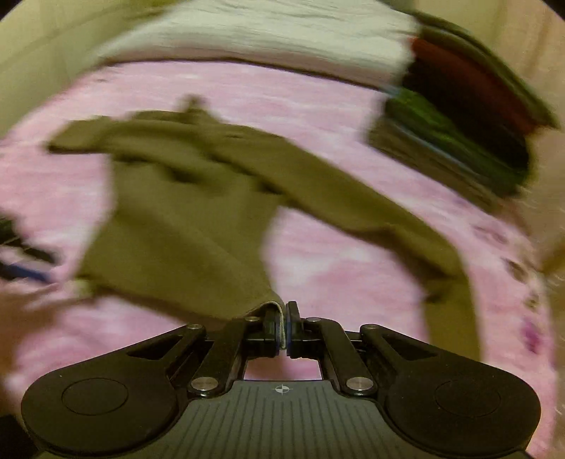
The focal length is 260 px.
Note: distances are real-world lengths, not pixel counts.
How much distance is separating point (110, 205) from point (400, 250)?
376 millimetres

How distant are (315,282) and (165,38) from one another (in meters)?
0.946

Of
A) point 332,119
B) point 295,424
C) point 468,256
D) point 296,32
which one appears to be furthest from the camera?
point 296,32

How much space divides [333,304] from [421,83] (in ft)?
1.212

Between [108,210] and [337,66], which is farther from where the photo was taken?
[337,66]

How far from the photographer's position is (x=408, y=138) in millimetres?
388

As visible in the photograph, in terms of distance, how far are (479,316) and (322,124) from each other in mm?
412

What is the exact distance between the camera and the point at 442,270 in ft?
0.856

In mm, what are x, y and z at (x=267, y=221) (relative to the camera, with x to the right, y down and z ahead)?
(-12, -28, 292)

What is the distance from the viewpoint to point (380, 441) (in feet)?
0.126

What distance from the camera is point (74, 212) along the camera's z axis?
30.7 centimetres

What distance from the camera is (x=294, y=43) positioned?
58.7 cm

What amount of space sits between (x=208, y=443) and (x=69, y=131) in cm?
66.3

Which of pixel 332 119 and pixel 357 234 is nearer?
pixel 357 234

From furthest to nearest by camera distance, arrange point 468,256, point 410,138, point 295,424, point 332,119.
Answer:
point 332,119 > point 410,138 > point 468,256 > point 295,424

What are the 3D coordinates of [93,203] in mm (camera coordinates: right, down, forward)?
(-269, -62, 316)

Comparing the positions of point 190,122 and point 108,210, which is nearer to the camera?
point 108,210

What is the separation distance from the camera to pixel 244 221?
0.921 ft

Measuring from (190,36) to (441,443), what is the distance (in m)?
0.988

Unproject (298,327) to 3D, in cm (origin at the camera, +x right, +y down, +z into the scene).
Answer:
(0.8, 3.2, 10.2)

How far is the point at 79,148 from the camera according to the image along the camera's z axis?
0.390 m

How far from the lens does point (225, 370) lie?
0.064 meters

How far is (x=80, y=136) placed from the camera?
404 mm
